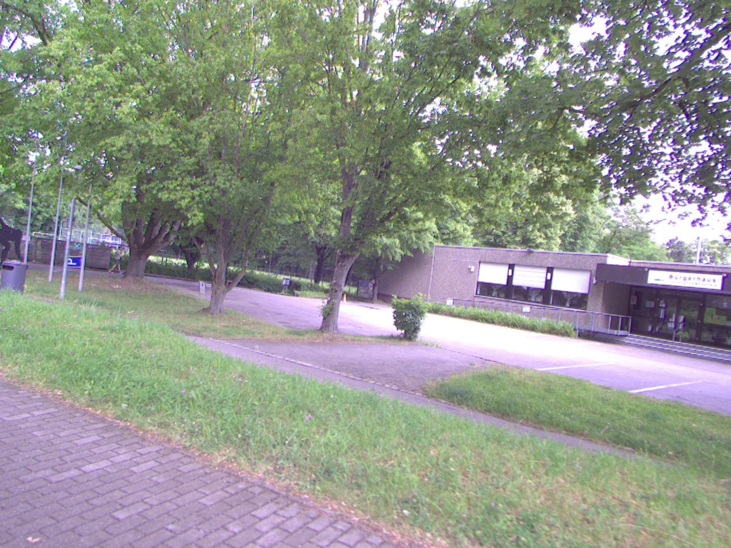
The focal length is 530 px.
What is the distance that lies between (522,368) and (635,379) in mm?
3841

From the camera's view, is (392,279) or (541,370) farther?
(392,279)

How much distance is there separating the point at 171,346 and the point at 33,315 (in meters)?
2.00

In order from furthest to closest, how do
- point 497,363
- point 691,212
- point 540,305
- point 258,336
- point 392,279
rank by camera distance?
point 392,279 > point 540,305 > point 497,363 > point 258,336 > point 691,212

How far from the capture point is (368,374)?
11.3 m

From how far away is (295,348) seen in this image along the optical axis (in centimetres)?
1310

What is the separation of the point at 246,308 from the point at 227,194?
7.20 metres

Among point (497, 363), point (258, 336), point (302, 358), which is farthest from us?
point (497, 363)

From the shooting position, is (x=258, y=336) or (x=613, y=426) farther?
(x=258, y=336)

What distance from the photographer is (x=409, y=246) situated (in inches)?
1559

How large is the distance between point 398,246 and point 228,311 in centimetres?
1829

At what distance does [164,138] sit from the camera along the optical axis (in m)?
13.5

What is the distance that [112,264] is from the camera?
36.3 metres

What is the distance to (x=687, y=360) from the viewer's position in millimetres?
21973

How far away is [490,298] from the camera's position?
33.7 m

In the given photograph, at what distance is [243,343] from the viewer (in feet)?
41.9

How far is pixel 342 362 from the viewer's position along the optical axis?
480 inches

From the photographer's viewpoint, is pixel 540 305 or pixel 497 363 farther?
pixel 540 305

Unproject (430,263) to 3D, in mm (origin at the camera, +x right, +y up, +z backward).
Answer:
(4566, 725, -37904)

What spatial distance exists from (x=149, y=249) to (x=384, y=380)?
17.9m

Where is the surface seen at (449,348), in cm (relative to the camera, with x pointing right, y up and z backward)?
(284, -246, -1824)

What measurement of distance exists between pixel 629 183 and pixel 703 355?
1894 cm

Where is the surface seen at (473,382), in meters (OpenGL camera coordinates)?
(2.29, -2.21, -11.36)
